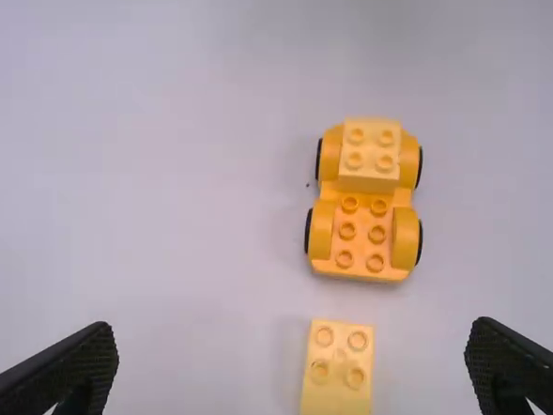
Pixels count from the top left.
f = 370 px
> Depth-wise, how much farther is the point at <156, 21> than the loose block @ <338, 383>?
About 156 millimeters.
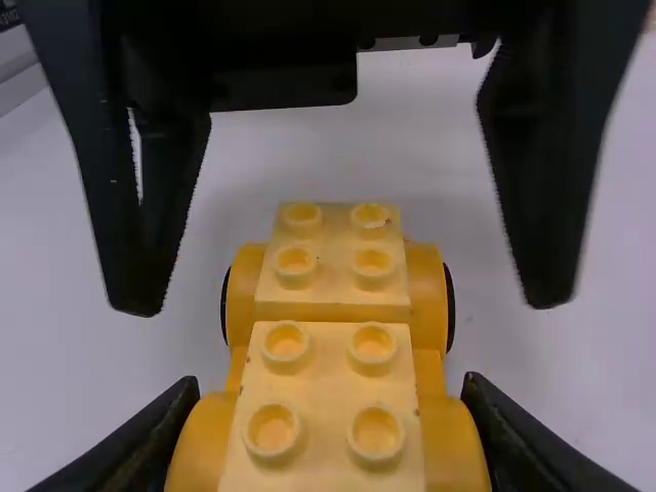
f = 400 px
> Depth-wise, how much farther is the point at <454, 141> than the curved fenders @ <245, 295>?
About 112 millimeters.
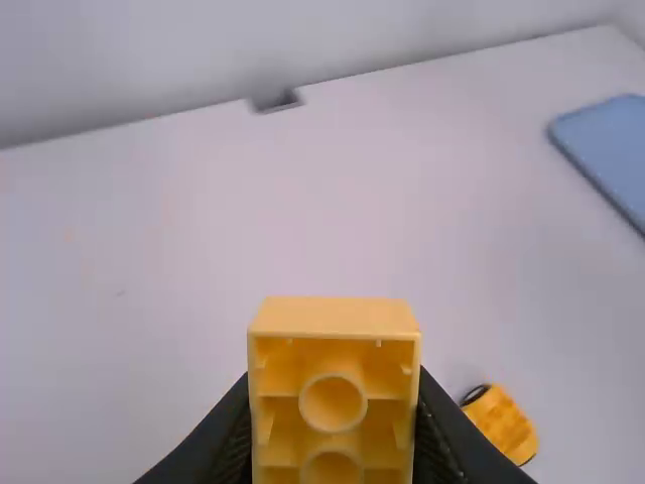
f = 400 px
> Depth-wise, how much farther is the point at <283, 20> than the point at <151, 210>?
About 70 millimeters.
